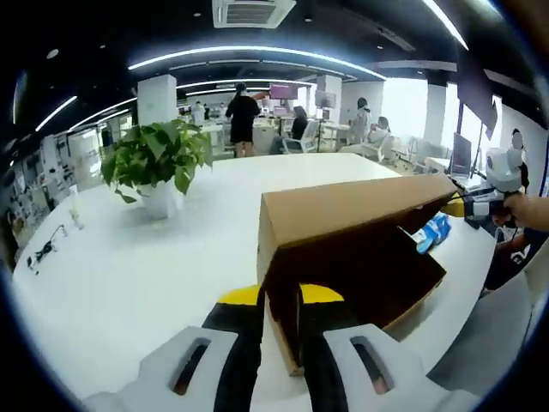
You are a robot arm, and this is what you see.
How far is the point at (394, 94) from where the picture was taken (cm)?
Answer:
The depth is 397.2 cm.
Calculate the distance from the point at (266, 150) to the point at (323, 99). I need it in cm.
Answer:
Estimated: 173.1 cm.
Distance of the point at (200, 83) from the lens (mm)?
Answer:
Roughly 5007 mm.
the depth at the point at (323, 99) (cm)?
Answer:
Looks like 330.4 cm.
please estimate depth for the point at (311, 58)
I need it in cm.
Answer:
It's 384.8 cm away.
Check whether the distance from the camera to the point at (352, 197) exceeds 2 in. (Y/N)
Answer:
Y
